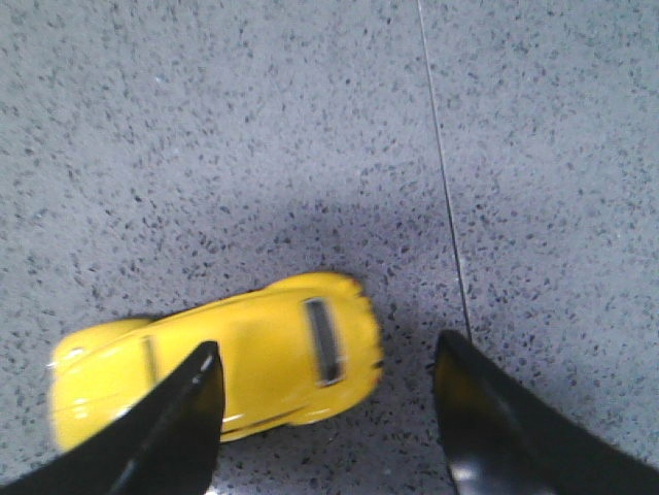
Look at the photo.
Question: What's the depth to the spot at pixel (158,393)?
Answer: 0.089 m.

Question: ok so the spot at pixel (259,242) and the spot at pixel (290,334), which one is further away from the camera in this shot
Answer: The spot at pixel (259,242).

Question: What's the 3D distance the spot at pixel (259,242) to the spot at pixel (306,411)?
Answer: 0.065 m.

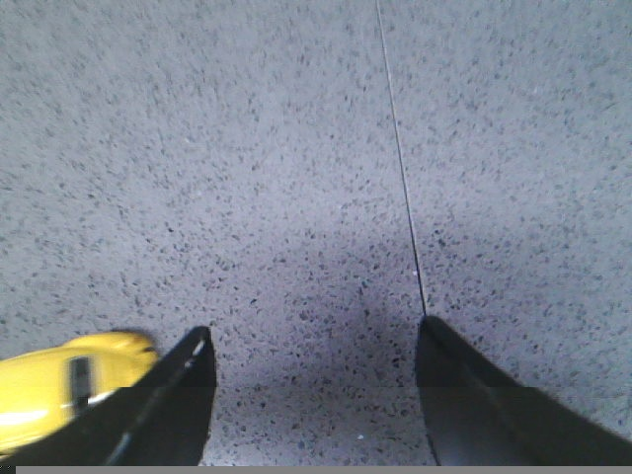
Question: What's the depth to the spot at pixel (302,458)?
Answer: 0.214 m.

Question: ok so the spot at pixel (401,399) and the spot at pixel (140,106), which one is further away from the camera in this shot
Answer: The spot at pixel (140,106).

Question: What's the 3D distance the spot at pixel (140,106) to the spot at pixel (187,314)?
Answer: 0.130 m.

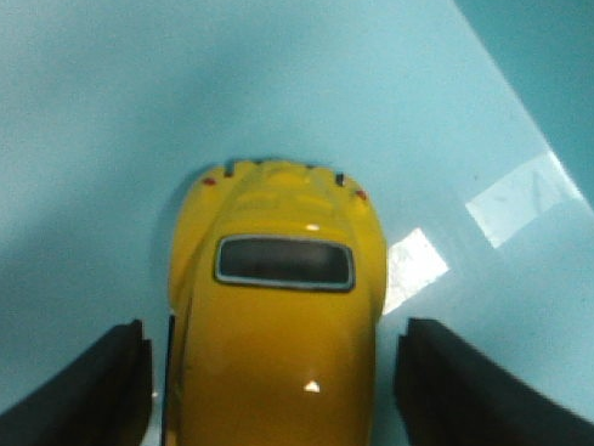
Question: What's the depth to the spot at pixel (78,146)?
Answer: 0.143 m.

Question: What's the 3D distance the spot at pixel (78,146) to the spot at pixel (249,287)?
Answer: 0.063 m.

